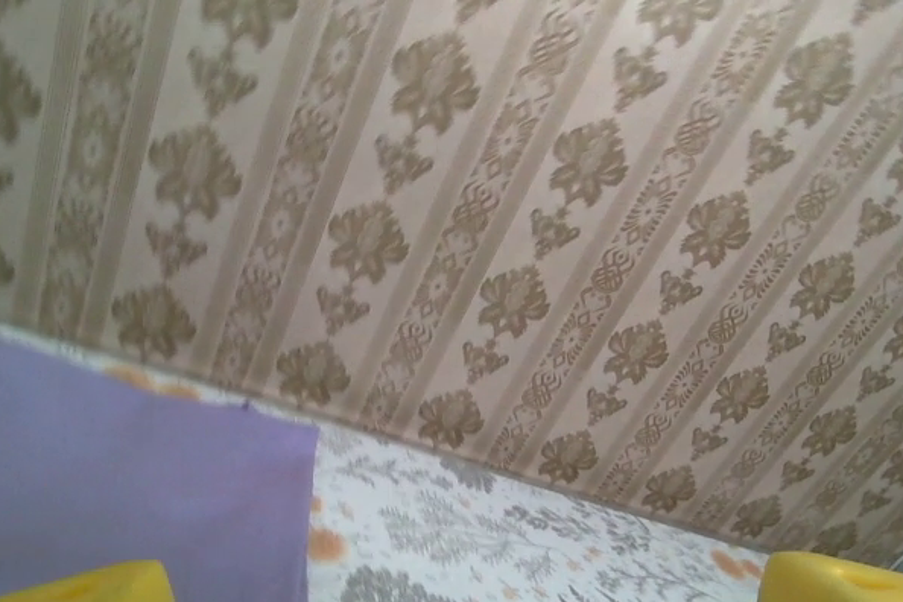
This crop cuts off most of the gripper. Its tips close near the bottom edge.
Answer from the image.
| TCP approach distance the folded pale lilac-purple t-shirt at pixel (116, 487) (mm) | 212 |
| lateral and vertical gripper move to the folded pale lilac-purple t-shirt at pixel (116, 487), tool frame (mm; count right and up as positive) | [-203, -145] |
